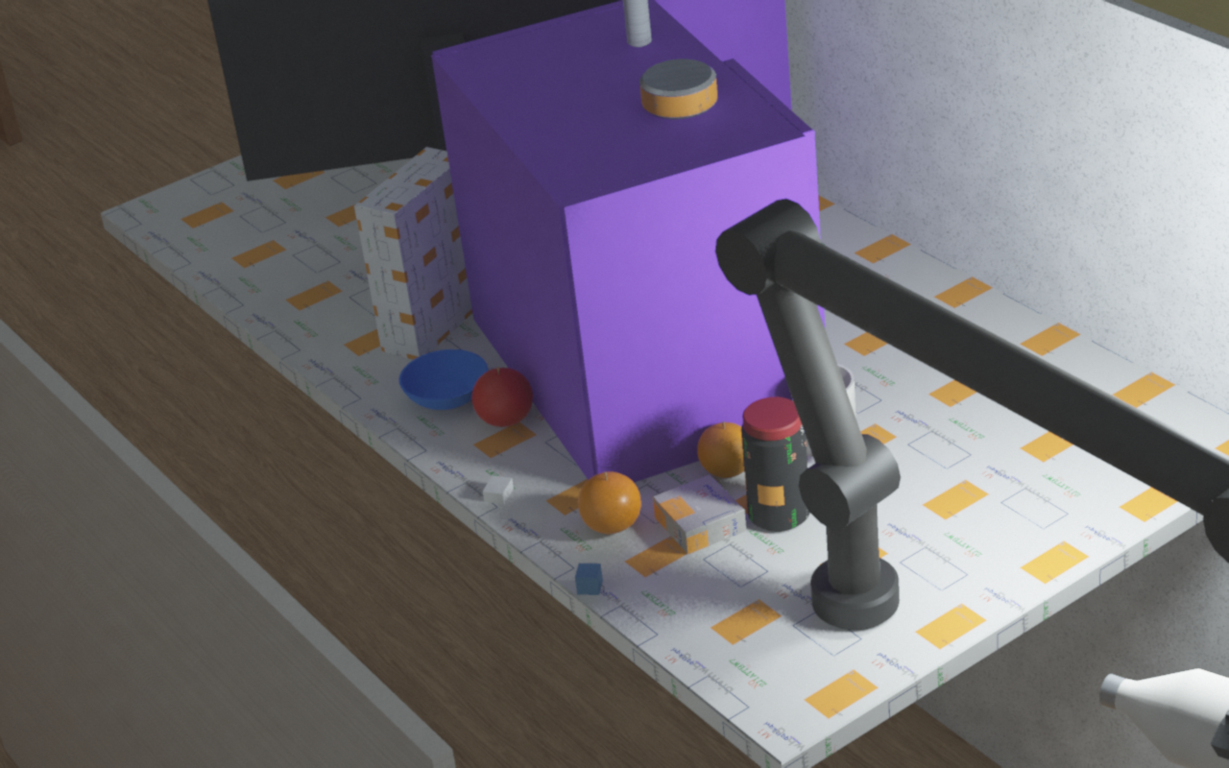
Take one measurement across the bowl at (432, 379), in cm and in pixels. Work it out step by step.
Real size ≈ 9.6 cm
Edges: (398, 379), (477, 379)
Size in pixels = 477 - 398 = 79 px
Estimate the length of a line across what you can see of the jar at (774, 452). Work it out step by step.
Real size ≈ 14.9 cm
Edges: (770, 398), (781, 531)
Size in pixels = √((781 - 770)² + (531 - 398)²) = 133 px
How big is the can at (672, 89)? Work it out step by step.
Real size ≈ 8.4 cm
Edges: (640, 89), (716, 89)
Size in pixels = 716 - 640 = 76 px
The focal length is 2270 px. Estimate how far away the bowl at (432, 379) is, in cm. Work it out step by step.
Depth = focal length × real size / size in pixels = 2270 × 9.6 / 79 = 275.8 cm
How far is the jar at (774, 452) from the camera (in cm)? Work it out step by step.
Depth = focal length × real size / size in pixels = 2270 × 14.9 / 133 = 254.3 cm
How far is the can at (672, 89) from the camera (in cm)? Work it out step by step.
Depth = focal length × real size / size in pixels = 2270 × 8.4 / 76 = 250.9 cm
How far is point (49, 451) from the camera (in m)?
2.518
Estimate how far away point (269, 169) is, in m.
3.047
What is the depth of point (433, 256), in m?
2.815
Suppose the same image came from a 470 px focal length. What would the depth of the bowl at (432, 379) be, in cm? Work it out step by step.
Depth = focal length × real size / size in pixels = 470 × 9.6 / 79 = 57.1 cm
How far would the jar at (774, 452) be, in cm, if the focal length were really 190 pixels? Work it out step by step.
Depth = focal length × real size / size in pixels = 190 × 14.9 / 133 = 21.3 cm
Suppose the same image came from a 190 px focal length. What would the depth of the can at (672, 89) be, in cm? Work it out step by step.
Depth = focal length × real size / size in pixels = 190 × 8.4 / 76 = 21.0 cm
